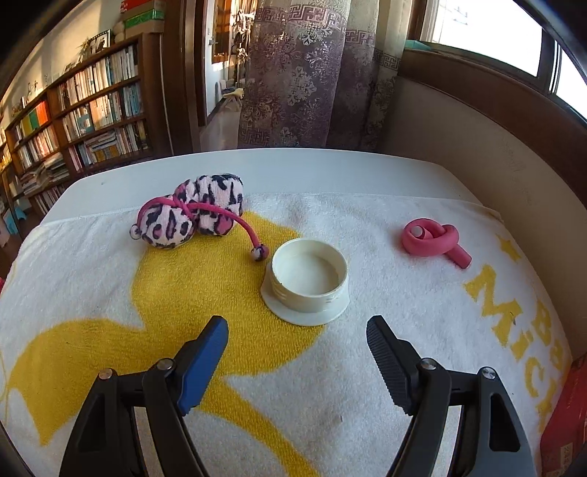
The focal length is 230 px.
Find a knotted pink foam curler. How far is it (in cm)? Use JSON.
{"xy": [433, 241], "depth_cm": 17.5}
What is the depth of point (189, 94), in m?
1.074
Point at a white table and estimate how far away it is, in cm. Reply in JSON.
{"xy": [293, 164], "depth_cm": 28.9}
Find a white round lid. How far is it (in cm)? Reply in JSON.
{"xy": [307, 281], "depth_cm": 14.2}
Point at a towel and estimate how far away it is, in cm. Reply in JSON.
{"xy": [110, 294], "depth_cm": 13.4}
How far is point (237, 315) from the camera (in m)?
0.140
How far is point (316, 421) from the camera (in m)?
0.101
